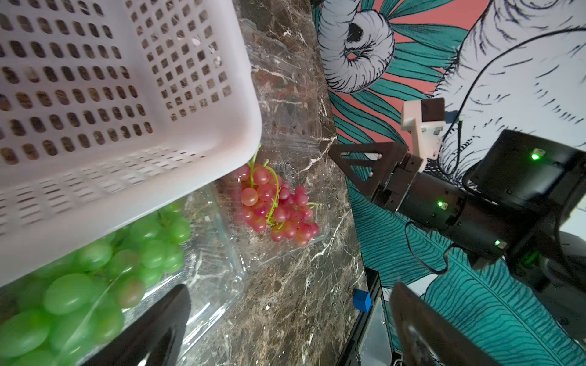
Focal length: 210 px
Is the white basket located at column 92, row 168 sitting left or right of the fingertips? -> left
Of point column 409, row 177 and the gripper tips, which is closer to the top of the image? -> point column 409, row 177
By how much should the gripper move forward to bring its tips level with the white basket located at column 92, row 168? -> approximately 3.0 inches
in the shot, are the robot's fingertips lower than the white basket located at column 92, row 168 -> yes
